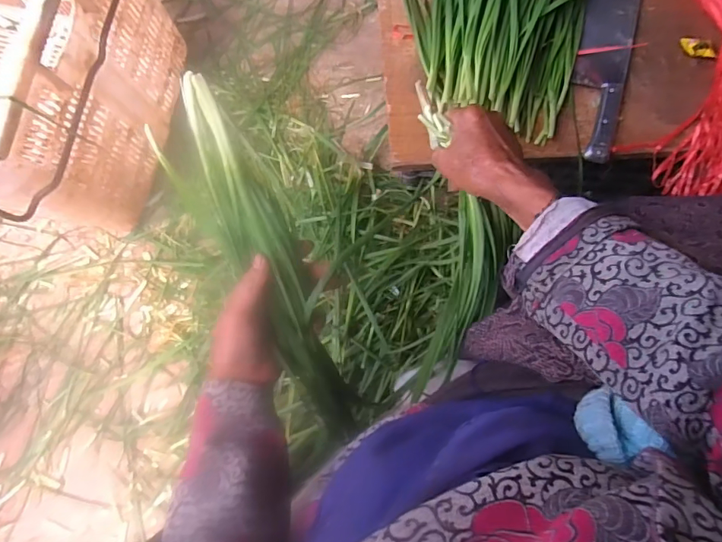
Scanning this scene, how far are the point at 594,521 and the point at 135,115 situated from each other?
89.6 centimetres

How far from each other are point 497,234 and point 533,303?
0.145 metres

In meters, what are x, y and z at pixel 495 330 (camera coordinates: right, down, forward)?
(0.129, 0.056, 0.420)

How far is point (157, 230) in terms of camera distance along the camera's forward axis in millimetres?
934

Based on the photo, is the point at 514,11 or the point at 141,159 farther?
the point at 141,159

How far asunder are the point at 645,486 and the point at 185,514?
343 millimetres

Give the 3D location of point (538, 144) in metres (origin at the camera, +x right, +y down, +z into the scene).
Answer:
(0.234, -0.165, 0.580)

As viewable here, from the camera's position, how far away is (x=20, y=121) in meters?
0.593

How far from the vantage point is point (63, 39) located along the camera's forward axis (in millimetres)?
656

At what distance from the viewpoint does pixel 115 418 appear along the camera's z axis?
89.2 cm

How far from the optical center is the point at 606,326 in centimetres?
30.7

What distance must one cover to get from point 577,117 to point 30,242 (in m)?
1.024

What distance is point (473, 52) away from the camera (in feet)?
1.819

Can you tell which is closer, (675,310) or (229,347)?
(675,310)

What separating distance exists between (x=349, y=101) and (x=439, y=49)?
1.227ft

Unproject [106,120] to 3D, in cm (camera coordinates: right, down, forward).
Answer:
(-39.3, -23.5, 77.0)

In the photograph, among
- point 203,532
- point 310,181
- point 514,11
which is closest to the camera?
point 203,532

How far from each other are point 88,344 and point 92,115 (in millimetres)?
434

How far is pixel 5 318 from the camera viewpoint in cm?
95.0

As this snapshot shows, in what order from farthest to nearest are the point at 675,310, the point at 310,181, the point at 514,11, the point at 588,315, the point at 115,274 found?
the point at 115,274 > the point at 310,181 > the point at 514,11 > the point at 588,315 > the point at 675,310

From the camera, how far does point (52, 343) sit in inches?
37.11

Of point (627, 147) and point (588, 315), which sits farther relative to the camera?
point (627, 147)

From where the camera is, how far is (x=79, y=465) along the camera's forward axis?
0.890 m
